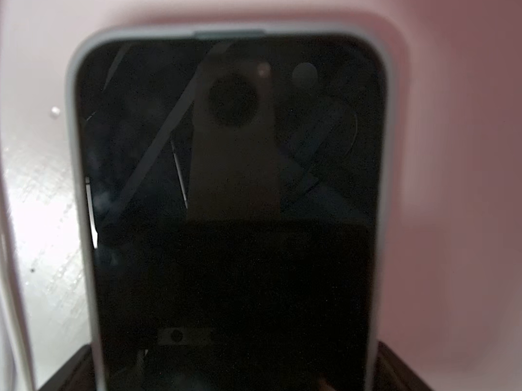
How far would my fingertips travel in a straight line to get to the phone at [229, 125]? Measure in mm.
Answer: 64 millimetres
